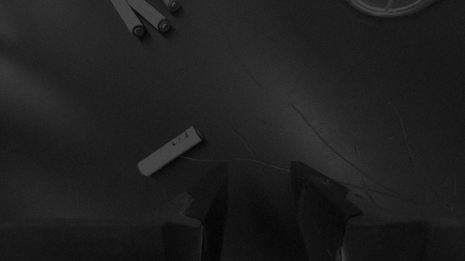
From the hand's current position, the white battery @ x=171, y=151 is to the left.
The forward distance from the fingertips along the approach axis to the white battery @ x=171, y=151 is 3.1 centimetres.
